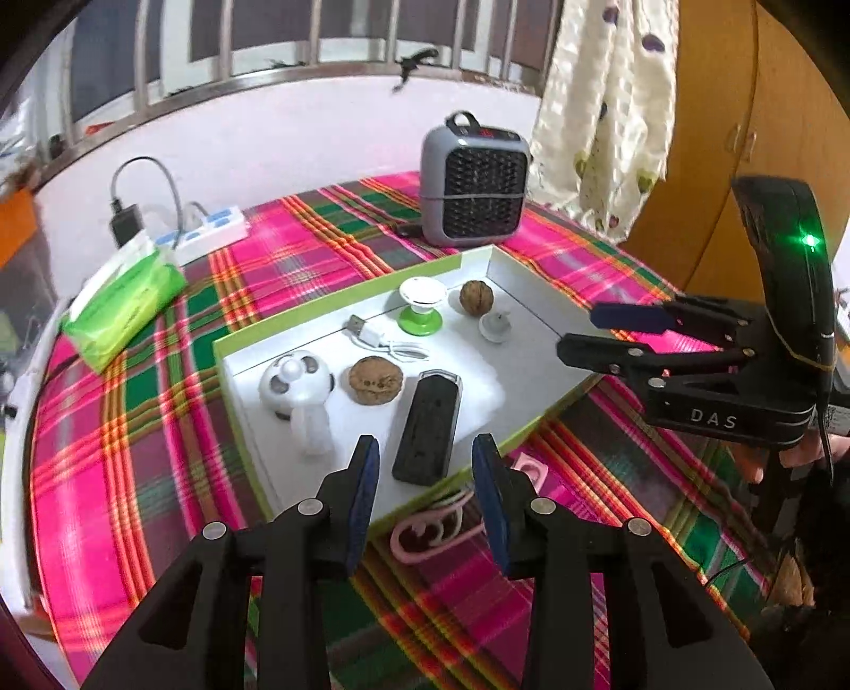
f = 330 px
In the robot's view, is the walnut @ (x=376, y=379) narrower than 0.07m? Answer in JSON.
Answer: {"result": true}
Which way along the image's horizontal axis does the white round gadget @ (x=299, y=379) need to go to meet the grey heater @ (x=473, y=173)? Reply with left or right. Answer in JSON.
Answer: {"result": "right"}
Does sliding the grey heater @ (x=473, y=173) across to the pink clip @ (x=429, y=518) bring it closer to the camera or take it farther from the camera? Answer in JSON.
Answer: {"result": "closer"}
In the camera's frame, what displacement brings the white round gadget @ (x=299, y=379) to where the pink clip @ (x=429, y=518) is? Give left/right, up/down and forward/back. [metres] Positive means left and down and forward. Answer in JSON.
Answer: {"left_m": -0.076, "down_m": 0.063, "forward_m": -0.043}
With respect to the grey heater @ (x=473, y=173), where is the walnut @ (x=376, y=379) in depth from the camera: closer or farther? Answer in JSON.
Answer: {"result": "closer"}
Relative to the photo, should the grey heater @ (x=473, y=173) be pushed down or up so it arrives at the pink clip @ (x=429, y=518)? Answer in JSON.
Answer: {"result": "down"}
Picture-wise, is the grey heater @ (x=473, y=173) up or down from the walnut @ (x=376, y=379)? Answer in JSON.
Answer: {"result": "up"}
